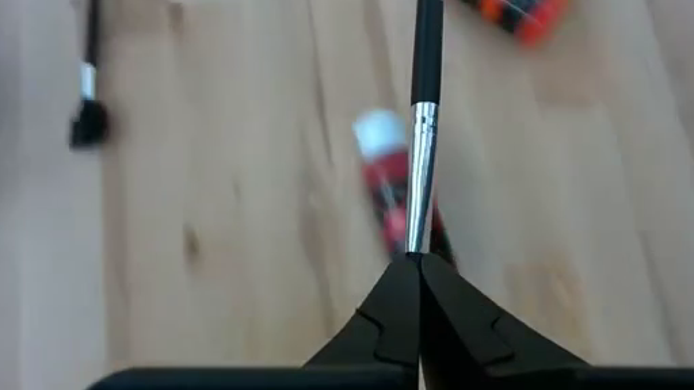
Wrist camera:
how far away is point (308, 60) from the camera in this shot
About 0.271m from the camera.
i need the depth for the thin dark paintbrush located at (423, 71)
0.113m or so.
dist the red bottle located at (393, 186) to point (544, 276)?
That's roughly 0.105m.
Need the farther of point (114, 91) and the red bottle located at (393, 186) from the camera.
It's point (114, 91).
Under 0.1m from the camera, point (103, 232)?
No.
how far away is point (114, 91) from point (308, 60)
I'd say 0.116m.
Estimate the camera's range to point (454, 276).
0.090m or so.
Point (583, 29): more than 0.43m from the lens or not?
No.
